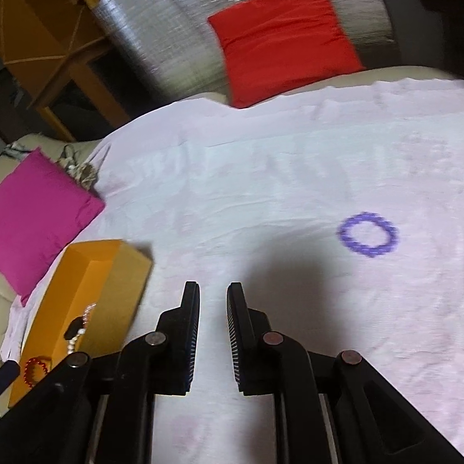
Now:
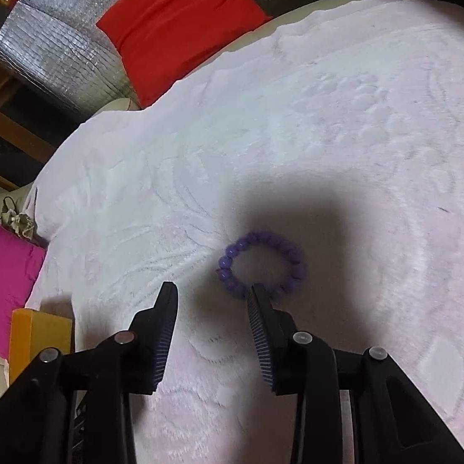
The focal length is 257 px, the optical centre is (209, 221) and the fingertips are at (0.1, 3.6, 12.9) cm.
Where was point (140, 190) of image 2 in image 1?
[253, 170]
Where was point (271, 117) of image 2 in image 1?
[376, 148]
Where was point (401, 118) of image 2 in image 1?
[457, 170]
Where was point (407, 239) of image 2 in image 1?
[454, 236]
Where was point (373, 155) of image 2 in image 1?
[439, 186]
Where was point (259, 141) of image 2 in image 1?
[367, 160]
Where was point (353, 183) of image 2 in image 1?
[427, 199]
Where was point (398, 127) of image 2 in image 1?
[455, 175]
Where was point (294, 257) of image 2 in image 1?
[394, 233]
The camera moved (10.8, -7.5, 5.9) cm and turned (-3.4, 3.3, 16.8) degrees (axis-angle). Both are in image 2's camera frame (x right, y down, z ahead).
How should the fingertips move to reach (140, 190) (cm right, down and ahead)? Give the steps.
Match in image 1: (253, 170)
Lens distortion: small
Corrected for the turn = (253, 170) rotated by (3.4, -3.3, -16.8) degrees = (220, 146)
Parallax in x = 220 - 140 = 80 px
Pixels from centre = 220 - 209 = 11 px
Depth = (focal length * move right - pixels from centre * move ahead) / parallax = (257 * 10.8 - 11 * 5.9) / 80 = (2775.6 - 64.9) / 80 = 2710.7 / 80 = 33.9 cm
Right of the camera ~ -9.4 cm
Down from the camera ~ -4.2 cm
Offset = (right, down, depth) - fingertips = (-9.4, -4.2, 33.9) - (0.1, 3.6, 12.9) = (-9.5, -7.8, 21.0) cm
Between the fingers? no
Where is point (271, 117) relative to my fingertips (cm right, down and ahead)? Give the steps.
Match in image 1: (376, 148)
Lens distortion: too large to triangulate
Depth by eye ~ 22.8 cm
Right of the camera ~ 6.0 cm
Down from the camera ~ -10.0 cm
Offset = (right, down, depth) - fingertips = (6.0, -10.0, 22.8) - (0.1, 3.6, 12.9) = (5.9, -13.6, 9.9) cm
Between the fingers? no
